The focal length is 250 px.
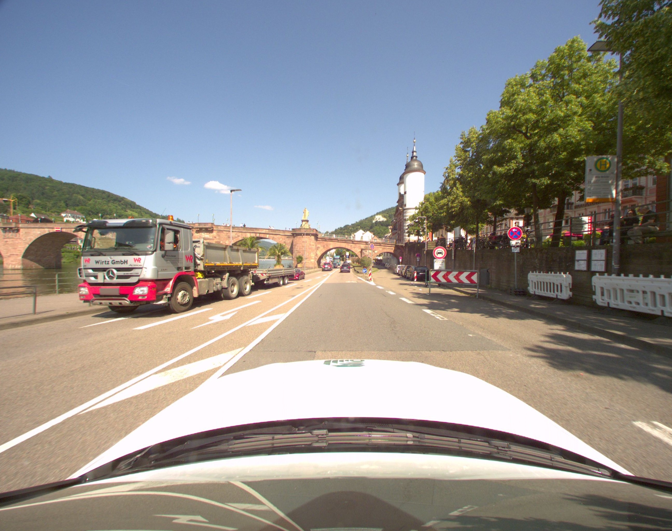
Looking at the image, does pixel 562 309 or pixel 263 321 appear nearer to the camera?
pixel 263 321

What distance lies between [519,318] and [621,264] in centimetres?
309

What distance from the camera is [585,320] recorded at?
19.6ft

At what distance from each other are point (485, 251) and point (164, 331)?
1602 centimetres

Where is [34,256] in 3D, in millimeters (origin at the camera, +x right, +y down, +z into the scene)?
(-87668, -2096, 72043)

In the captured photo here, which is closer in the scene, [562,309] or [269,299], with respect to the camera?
[562,309]

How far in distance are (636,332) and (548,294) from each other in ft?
15.0

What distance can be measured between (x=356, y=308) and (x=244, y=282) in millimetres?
6979

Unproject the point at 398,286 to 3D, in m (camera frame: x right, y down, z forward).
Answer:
(3.99, 1.53, 17.40)

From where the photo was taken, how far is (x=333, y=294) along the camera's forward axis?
13.2 metres

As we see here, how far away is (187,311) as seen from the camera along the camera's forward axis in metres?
8.78

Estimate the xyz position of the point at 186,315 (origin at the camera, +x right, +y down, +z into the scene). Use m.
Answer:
(-4.90, 1.63, 8.01)

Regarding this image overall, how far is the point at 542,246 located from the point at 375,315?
327 inches

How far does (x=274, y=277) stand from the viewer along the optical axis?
1761 centimetres

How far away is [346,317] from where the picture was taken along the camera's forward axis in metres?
7.24

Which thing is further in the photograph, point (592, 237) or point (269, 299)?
point (269, 299)

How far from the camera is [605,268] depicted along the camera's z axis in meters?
7.36

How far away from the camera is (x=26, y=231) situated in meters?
69.3

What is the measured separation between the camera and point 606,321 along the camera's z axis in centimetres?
595

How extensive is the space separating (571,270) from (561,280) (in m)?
0.54

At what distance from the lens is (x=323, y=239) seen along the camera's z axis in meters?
65.3

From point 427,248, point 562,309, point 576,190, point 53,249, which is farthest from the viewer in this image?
point 53,249

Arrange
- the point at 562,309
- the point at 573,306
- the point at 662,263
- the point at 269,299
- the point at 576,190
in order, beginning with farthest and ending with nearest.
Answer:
the point at 576,190
the point at 269,299
the point at 573,306
the point at 562,309
the point at 662,263
